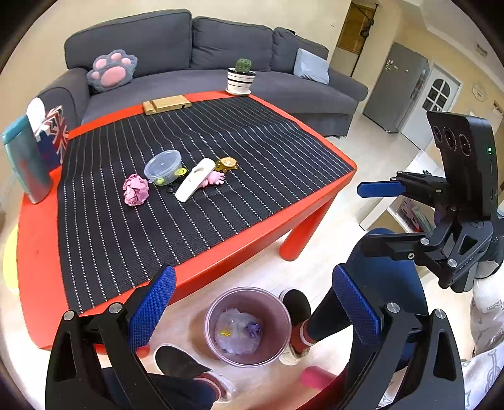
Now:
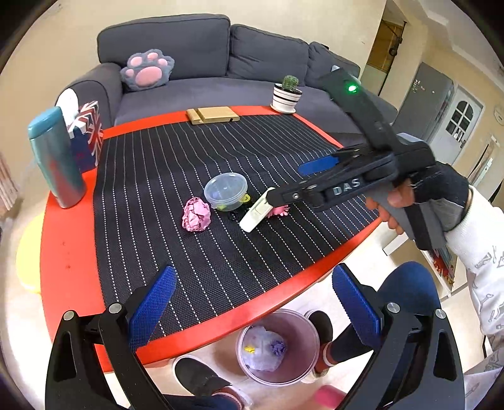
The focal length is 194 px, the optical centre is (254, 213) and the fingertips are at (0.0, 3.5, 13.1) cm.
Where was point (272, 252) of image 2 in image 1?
[205, 218]
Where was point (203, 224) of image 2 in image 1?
[140, 197]
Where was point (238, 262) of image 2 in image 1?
[171, 230]
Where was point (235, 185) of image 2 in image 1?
[169, 159]
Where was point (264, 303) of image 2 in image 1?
[195, 266]
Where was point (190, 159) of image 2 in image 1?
[139, 145]
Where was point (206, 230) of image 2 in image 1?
[145, 204]
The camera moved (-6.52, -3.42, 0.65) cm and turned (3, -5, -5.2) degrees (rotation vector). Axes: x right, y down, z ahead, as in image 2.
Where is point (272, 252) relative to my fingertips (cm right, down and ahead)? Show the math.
Match in image 1: (205, 218)
Lens distortion: small
Corrected for the turn = (205, 218) rotated by (-3, 5, 5.2) degrees = (222, 224)
Parallax in x = 222 - 272 = -50 px
Pixels from centre = 222 - 254 = -32 px
Depth = (focal length * move right - pixels from centre * move ahead) / parallax = (194 * (-6.52) - (-32) * 0.65) / (-50) = (-1264.88 - (-20.8)) / (-50) = -1244.08 / (-50) = 24.9 cm
Right of the camera = (x - centre x) * depth / focal length = (272 - 254) * 24.9 / 194 = 2.3 cm
Down from the camera = (y - centre y) * depth / focal length = (252 - 213) * 24.9 / 194 = 5.0 cm
From the fingertips = (right, down, depth) - fingertips = (2.3, 5.0, 24.9) - (0.0, 3.5, 13.1) = (2.3, 1.5, 11.8) cm
Would the fingertips close on that exact spot? no
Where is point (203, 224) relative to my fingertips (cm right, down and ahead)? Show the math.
Match in image 1: (140, 197)
Lens distortion: too large to triangulate
Depth by eye: about 22.9 cm
Right of the camera: about -6.2 cm
Down from the camera: about 1.3 cm
From the fingertips = (right, down, depth) - fingertips = (-6.2, 1.3, 22.9) - (0.0, 3.5, 13.1) = (-6.2, -2.2, 9.8) cm
Would the fingertips close on that exact spot? no
